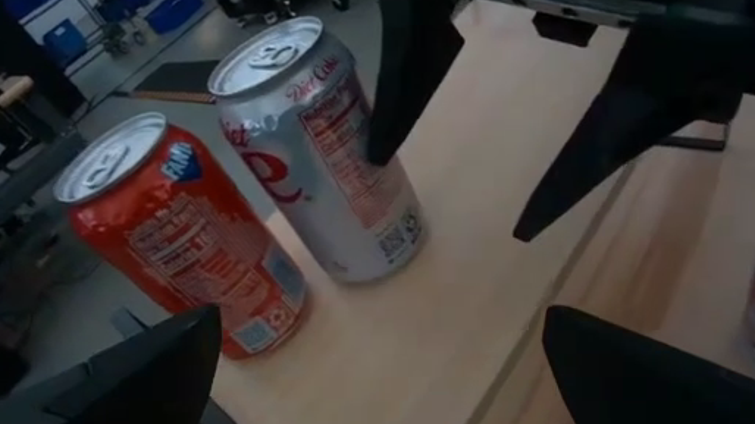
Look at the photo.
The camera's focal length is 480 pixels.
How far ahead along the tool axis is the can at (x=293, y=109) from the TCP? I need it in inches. Still 3.9 inches.
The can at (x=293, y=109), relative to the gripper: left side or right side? Left, as far as I can tell.
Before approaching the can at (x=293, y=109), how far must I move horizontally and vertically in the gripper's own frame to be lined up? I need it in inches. Move 1.2 inches left and 1.7 inches up.
